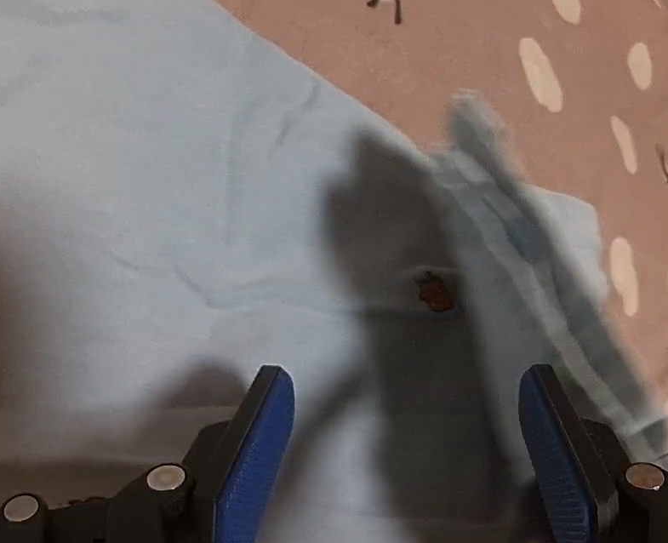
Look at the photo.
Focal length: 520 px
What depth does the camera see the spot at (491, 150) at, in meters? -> roughly 0.139 m
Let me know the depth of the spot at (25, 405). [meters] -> roughly 0.108 m
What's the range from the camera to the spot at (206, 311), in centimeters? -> roughly 14.8 cm
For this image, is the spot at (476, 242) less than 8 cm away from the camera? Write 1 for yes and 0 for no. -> 0
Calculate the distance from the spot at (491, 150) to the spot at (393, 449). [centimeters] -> roughly 10.7 cm
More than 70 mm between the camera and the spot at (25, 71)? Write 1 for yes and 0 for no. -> 1
